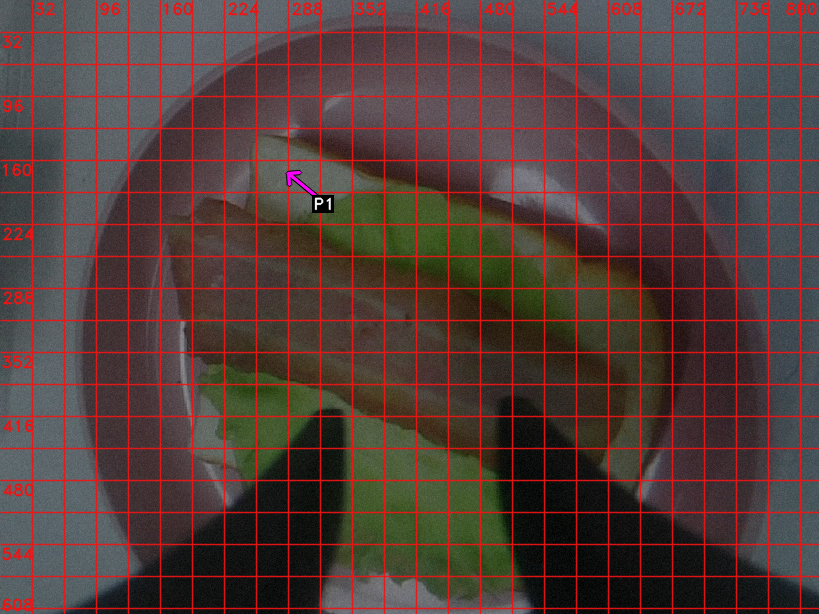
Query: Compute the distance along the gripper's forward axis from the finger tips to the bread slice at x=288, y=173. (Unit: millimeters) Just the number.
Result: 93
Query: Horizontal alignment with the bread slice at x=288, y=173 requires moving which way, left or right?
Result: left
